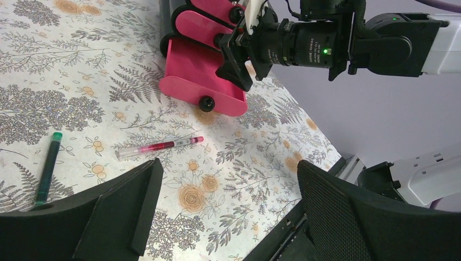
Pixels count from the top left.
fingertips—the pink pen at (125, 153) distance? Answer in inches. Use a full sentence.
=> Right now, the pink pen at (125, 153) is 8.3in from the gripper tips.
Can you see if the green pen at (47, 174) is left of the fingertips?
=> yes
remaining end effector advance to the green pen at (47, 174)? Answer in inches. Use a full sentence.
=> The forward distance from the fingertips along the approach axis to the green pen at (47, 174) is 1.7in.
